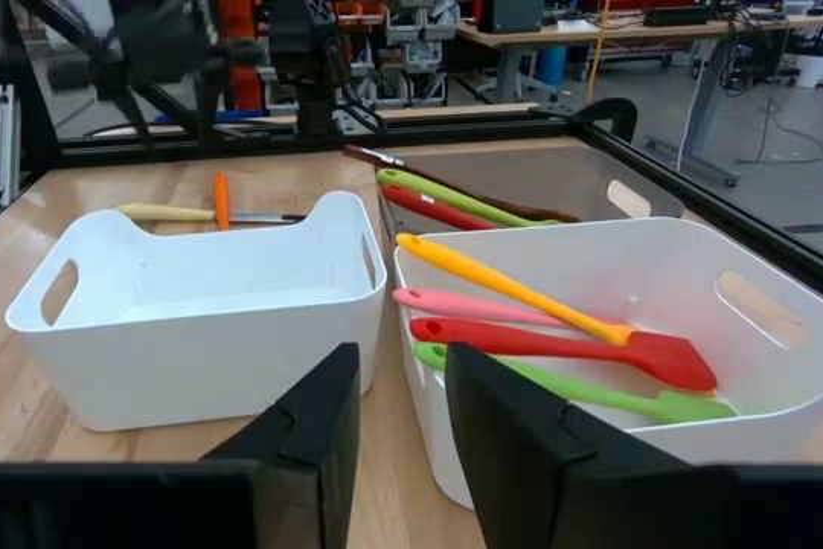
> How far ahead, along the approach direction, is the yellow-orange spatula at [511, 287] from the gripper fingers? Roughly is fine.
Approx. 0.17 m.
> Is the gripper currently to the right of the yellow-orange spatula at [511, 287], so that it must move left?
No.
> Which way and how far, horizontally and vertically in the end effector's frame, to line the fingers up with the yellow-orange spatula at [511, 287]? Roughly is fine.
0.08 m right, 0.05 m down.
